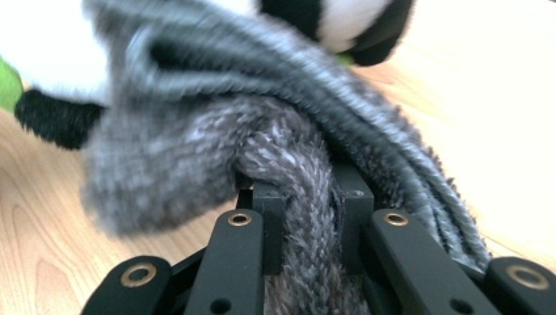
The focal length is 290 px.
At what distance from the camera does the point at <152, 164> appear? I need it in mm. Leave out the unit.
78

Need depth of the point at <269, 180> from the camera. I need it in mm. Leave out the unit.
81

How do the point at <235, 286> and the point at <417, 169> compare, which is closer to the camera?
point at <235, 286>

Range to the point at <97, 240>? I need it in mm. Leave out the unit.
197

I'm checking: the point at <395, 133> further than 60 millimetres from the camera?
Yes.

Looking at this photo, what's the depth of the point at <161, 30>? I need it in mm. Leave out the unit.
71

